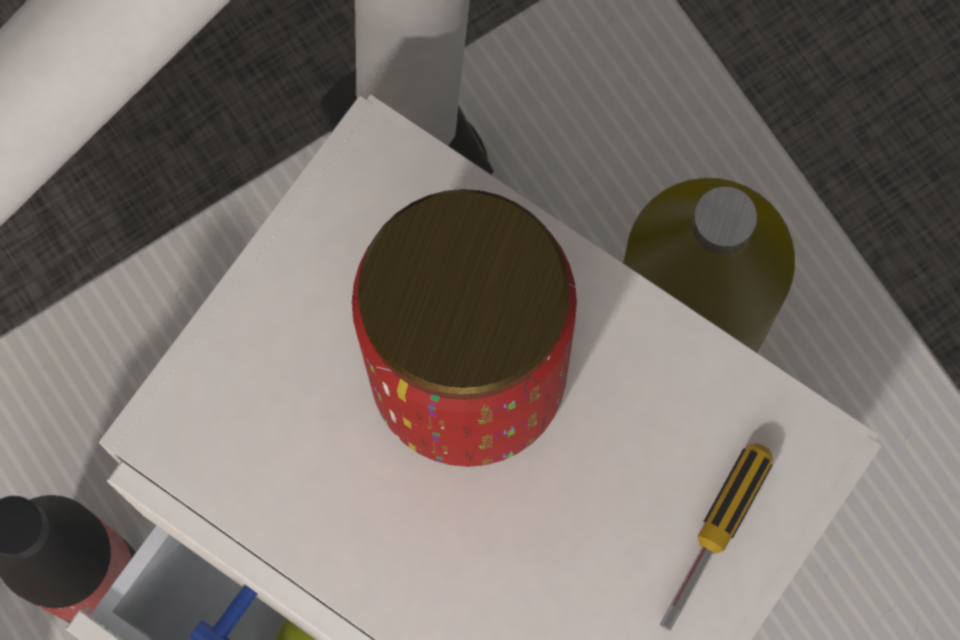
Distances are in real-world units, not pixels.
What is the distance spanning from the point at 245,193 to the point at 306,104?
71.0cm

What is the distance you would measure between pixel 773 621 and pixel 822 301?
0.664ft

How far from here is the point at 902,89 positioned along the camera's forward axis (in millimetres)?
2094

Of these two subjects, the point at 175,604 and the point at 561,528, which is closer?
the point at 561,528

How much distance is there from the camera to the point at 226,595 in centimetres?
120.9

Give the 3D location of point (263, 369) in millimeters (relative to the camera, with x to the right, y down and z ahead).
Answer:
(-98, 22, 999)

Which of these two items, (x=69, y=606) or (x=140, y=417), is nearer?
(x=140, y=417)

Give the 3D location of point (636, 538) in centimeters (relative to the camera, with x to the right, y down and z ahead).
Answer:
(7.0, 9.7, 98.0)

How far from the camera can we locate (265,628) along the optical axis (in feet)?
3.951

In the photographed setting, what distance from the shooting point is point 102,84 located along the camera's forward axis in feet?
2.944

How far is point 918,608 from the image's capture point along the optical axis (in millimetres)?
1332

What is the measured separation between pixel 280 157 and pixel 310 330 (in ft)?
3.599

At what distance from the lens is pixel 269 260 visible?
101.1 cm

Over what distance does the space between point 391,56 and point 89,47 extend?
24.8cm

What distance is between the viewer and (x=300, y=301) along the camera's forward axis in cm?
100.6

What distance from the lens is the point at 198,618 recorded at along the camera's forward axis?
1.206 metres
